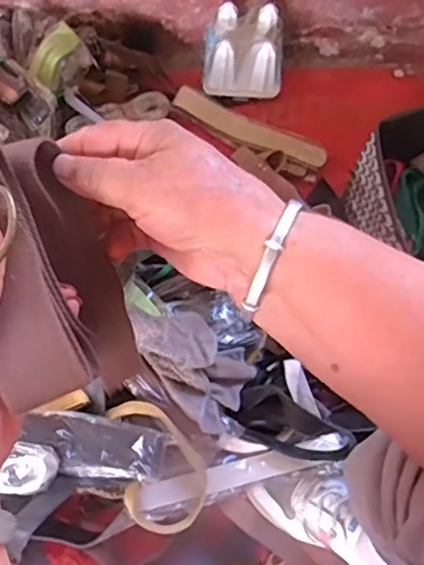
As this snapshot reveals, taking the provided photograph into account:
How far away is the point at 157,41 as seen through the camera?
1128 millimetres

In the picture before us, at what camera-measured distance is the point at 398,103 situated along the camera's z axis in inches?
44.74

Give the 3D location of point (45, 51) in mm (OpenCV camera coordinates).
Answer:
(-254, -349, 948)

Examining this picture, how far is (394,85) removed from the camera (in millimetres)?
1133

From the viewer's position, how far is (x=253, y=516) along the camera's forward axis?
0.726 metres

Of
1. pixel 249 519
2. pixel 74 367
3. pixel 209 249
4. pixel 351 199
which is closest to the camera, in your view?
pixel 74 367

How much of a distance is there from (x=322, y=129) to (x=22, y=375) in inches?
35.39

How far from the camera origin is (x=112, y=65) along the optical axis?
102.9 cm

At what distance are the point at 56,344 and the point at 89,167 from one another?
0.098 metres

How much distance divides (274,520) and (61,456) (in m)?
0.275

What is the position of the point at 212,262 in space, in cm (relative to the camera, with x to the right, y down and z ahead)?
(0.0, -0.9, 30.9)

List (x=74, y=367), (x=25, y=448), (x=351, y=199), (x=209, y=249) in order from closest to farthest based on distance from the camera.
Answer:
(x=74, y=367) → (x=209, y=249) → (x=25, y=448) → (x=351, y=199)

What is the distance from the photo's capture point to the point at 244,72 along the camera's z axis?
3.340 ft

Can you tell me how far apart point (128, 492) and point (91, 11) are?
2.542 ft

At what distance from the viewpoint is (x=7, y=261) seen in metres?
0.287

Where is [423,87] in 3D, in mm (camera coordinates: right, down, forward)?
(364, -337, 1152)

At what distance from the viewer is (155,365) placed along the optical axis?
697 millimetres

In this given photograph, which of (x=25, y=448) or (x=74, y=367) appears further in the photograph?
(x=25, y=448)

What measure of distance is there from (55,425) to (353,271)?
50.3 cm

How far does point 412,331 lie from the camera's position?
0.290 meters

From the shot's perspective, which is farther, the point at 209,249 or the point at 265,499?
the point at 265,499

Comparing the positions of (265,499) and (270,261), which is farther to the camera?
(265,499)

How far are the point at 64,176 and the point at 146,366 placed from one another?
40.7cm
